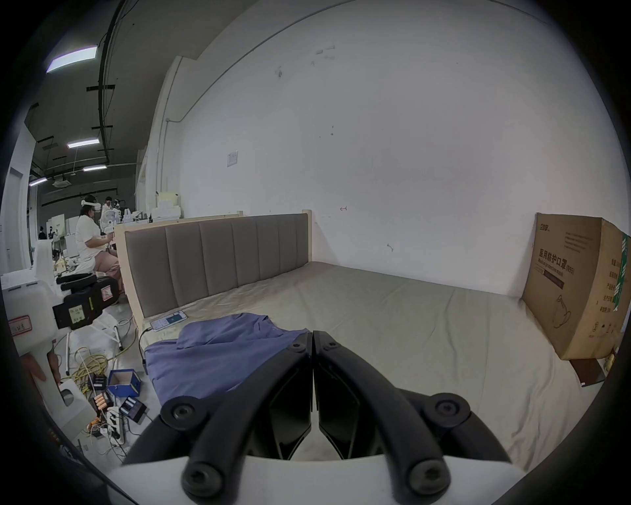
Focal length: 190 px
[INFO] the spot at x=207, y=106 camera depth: 214 cm.
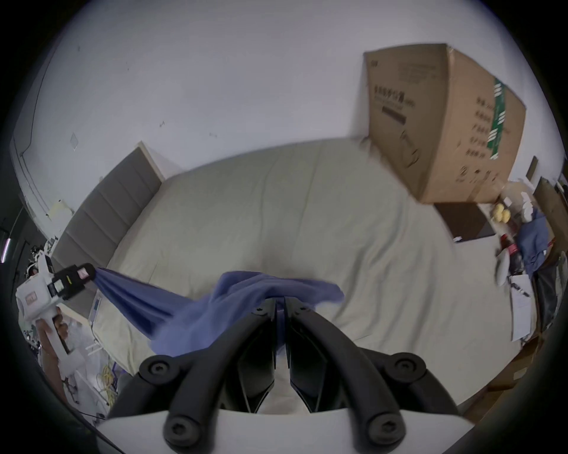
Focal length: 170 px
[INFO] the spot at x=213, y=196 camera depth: 68 cm.
